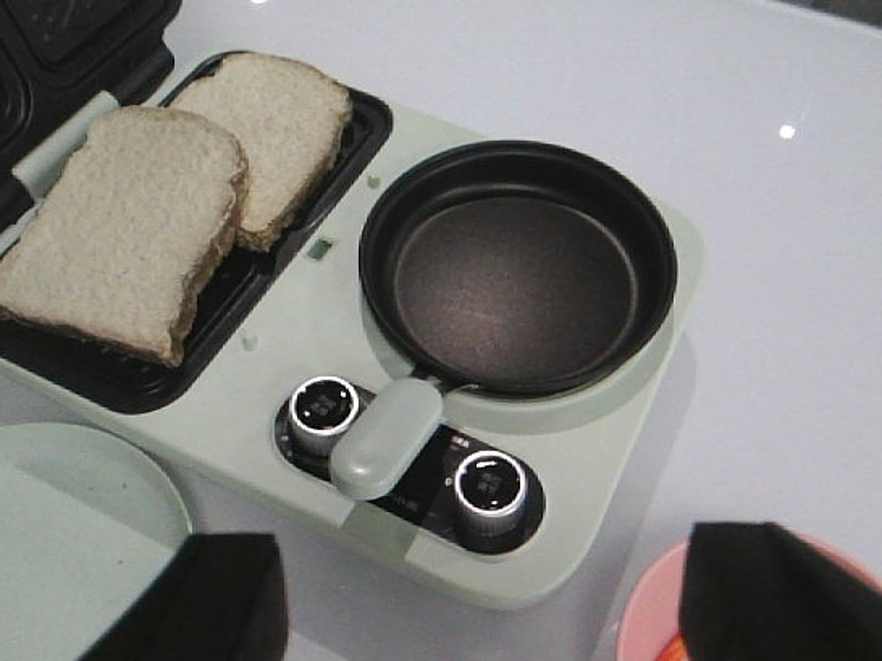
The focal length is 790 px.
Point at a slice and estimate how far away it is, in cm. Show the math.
Location: (133, 230)
Edge pixels: (49, 195), (215, 268)
Apparent span = √((215 - 49)² + (268 - 195)²) = 181 px
Real span ≈ 9.8 cm
Distance from the camera = focal length · real span / apparent span = 790 · 9.8 / 181 = 42.8 cm
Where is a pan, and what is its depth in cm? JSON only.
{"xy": [520, 262], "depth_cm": 43.5}
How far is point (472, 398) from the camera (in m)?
0.38
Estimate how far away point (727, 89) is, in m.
0.60
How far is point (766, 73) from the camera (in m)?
0.61
